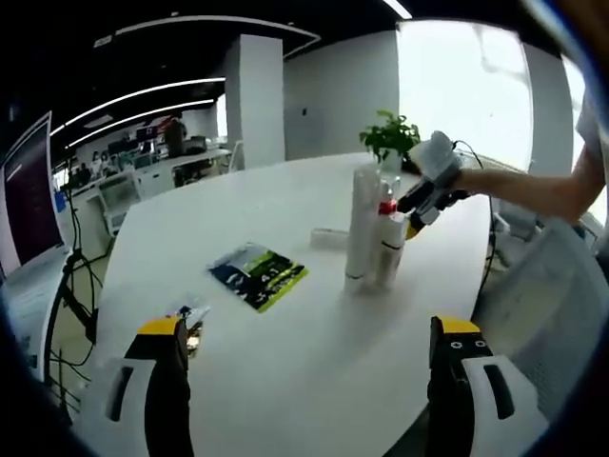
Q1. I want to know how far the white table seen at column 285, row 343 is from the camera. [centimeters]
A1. around 22.3cm

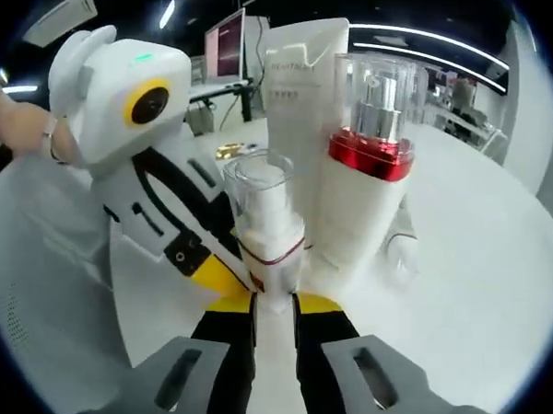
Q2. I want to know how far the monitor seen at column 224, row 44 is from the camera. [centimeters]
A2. around 45.8cm

